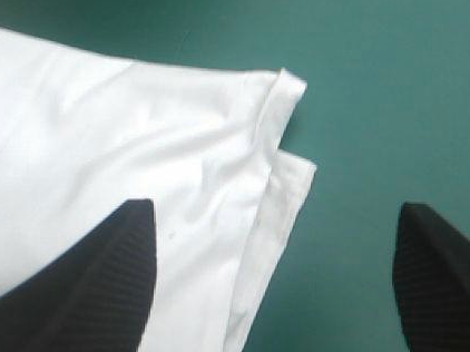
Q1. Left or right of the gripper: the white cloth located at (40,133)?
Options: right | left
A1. left

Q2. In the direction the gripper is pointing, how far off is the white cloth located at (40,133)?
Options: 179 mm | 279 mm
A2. 179 mm

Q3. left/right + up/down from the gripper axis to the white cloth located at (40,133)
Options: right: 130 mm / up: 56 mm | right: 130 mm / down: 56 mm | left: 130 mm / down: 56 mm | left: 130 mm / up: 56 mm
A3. left: 130 mm / down: 56 mm

